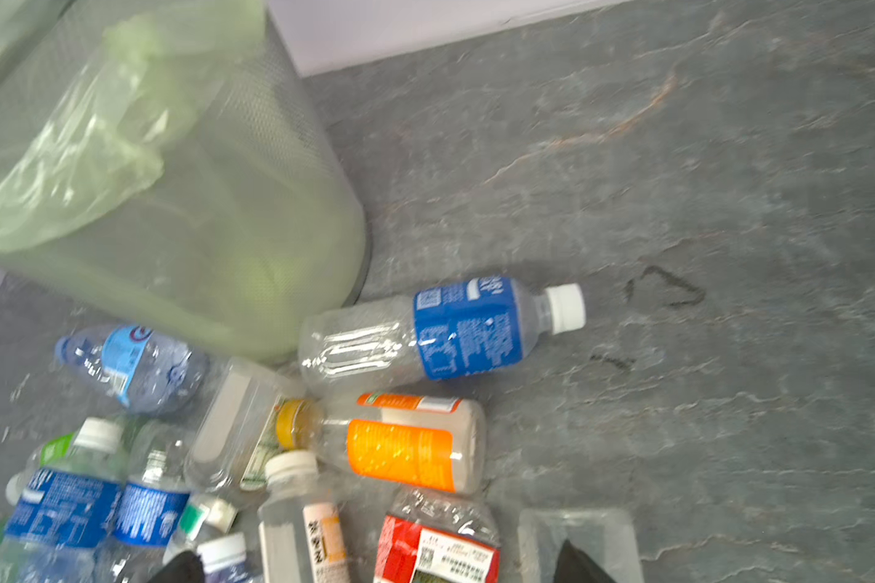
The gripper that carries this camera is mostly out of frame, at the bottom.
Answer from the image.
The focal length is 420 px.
The left-right offset of the white-capped blue-labelled bottle near <465, 329> with respect to the end effector is 6.3 centimeters to the right.
Depth-wise, along the approach, the white-capped blue-labelled bottle near <465, 329> lies in front of the fingers by 19.7 centimeters.
